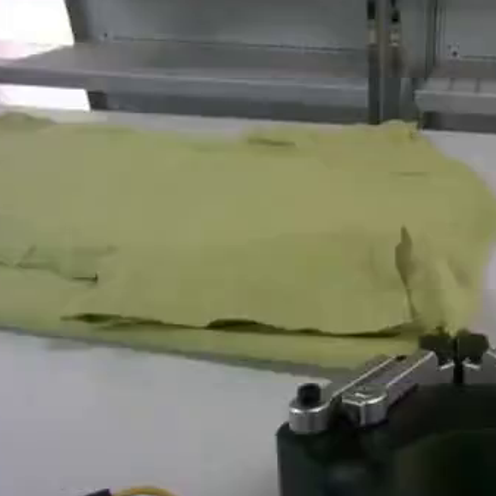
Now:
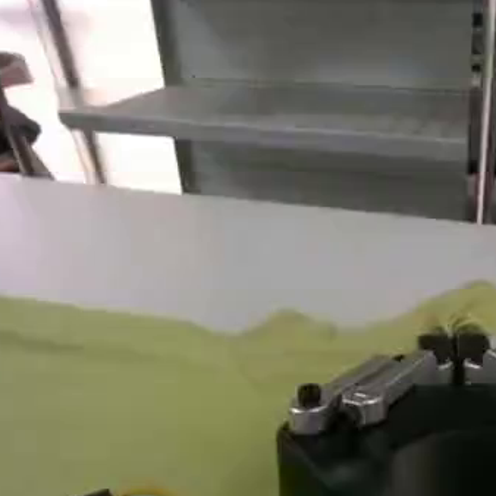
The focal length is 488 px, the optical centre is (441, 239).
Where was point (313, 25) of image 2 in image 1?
out of view
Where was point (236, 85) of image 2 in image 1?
[152, 44]
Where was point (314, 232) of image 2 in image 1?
[238, 131]
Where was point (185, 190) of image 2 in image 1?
hidden
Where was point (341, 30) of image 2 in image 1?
out of view
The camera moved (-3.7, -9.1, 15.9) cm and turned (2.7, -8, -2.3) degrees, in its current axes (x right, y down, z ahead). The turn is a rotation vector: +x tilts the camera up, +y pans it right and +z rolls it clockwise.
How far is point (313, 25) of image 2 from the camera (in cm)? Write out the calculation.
Match in image 1: out of view, so can't triangulate
Depth by eye ≈ 120.3 cm
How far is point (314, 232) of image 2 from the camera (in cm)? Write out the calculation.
Match in image 1: (238, 131)
Lens distortion: small
Corrected for the turn = (238, 131) rotated by (-2.7, 8, 2.3) degrees = (319, 153)
Disparity in y = 153 - 232 = -79 px
Pixels from centre = 153 - 239 = -86 px
Depth = (focal length × move down - pixels from centre × move ahead) / disparity = (488 × (-9.1) - (-86) × 15.9) / (-79) = (-4440.8 - (-1367.4)) / (-79) = -3073.4 / (-79) = 38.9 cm
